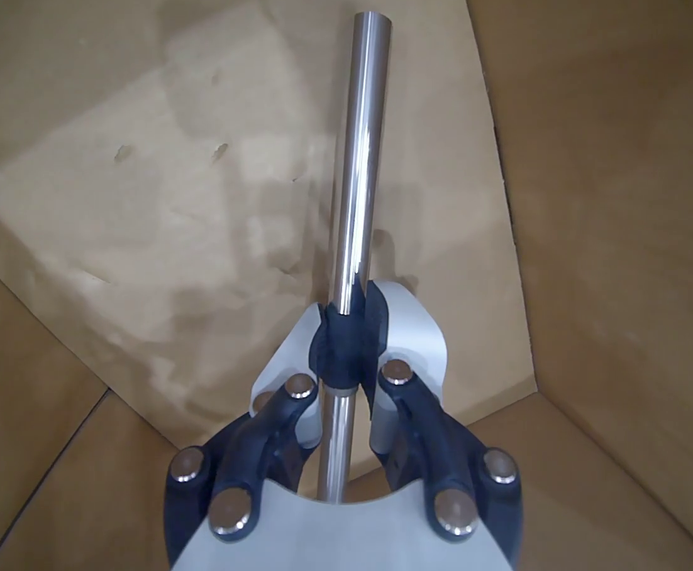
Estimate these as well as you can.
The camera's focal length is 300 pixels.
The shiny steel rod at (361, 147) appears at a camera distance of 103 millimeters.
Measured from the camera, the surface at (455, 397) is 189 millimeters away.
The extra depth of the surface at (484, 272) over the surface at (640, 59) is 92 millimeters.
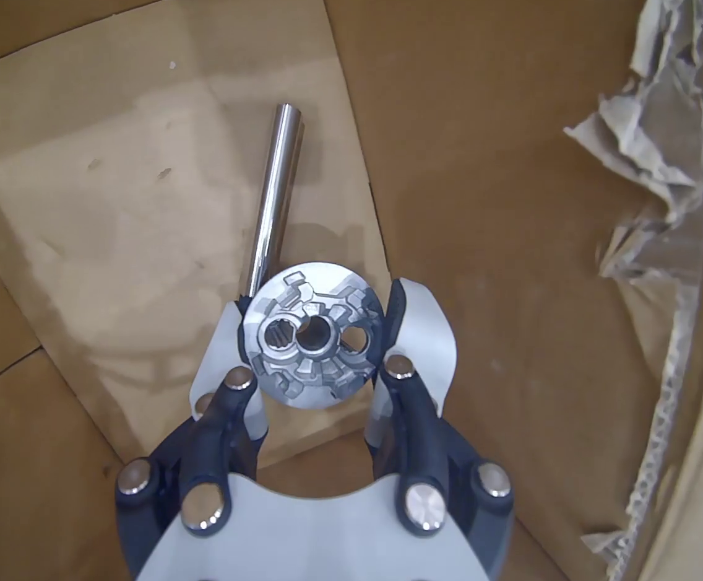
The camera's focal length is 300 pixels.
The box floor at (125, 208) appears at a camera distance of 147 millimeters.
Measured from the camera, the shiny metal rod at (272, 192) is 153 millimeters away.
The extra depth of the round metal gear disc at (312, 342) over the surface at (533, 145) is 33 millimeters.
